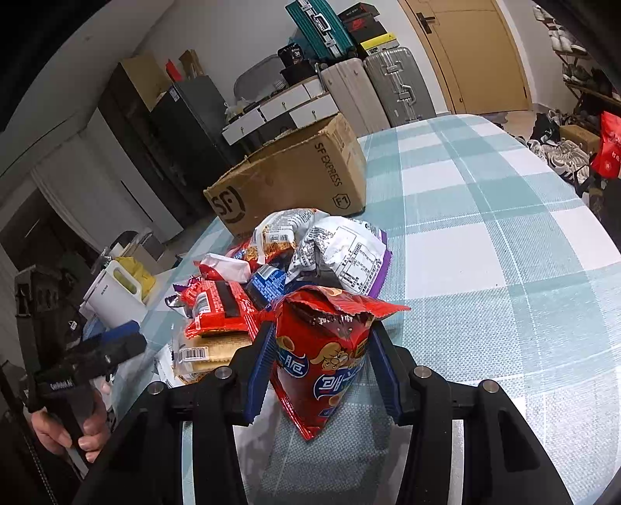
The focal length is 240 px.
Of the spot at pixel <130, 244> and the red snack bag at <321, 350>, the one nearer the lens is the red snack bag at <321, 350>.
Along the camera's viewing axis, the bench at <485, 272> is 0.143 meters out.
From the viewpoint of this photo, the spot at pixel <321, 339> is 0.090 meters away.
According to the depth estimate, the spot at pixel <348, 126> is 0.316 meters from the camera.
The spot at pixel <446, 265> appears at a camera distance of 0.165 meters.
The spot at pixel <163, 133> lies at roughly 1.694 meters from the camera.
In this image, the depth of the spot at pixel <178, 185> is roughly 2.240 meters.
